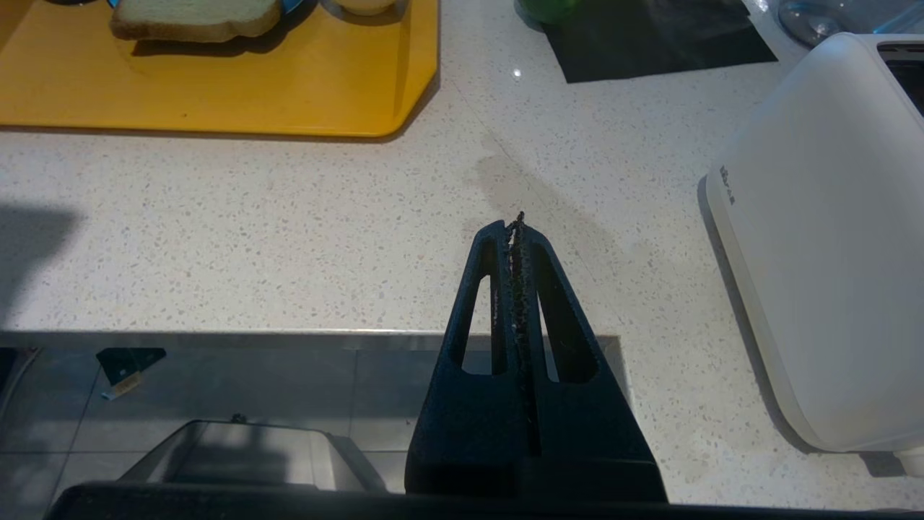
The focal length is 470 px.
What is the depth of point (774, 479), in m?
0.307
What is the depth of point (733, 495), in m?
0.300
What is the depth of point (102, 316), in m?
0.319
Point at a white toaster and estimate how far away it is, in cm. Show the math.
Position in the image: (831, 237)
Edges: (814, 47), (814, 446)
Span in pixels = 446 − 47 = 399 px
True span ≈ 24.6 cm
Depth = focal length × true span / span in pixels = 470 × 24.6 / 399 = 29.0 cm
